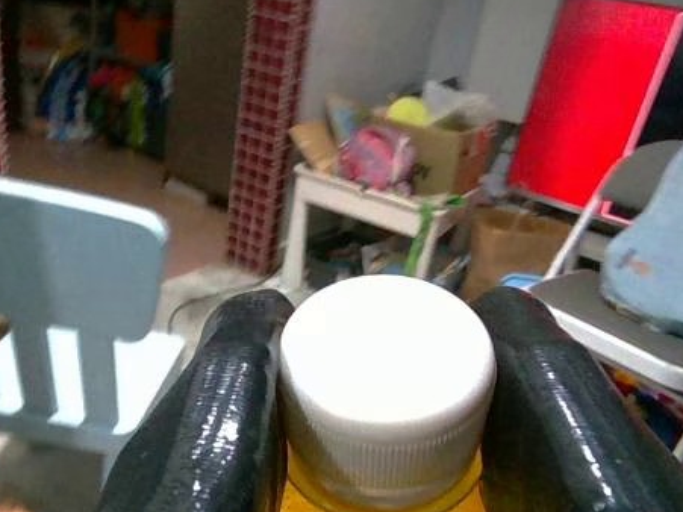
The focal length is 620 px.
Query: Between the surface at (476, 353) and the surface at (121, 243), what's closest to the camera?
Result: The surface at (476, 353)
Query: Estimate how far the surface at (121, 243) lies from the white cap at (386, 362) in the physical scene. I need it in inches.
Result: 27.6 inches
Query: So is the surface at (312, 490) further from the camera than 2 inches, would you say? Reply YES or NO.
Result: YES
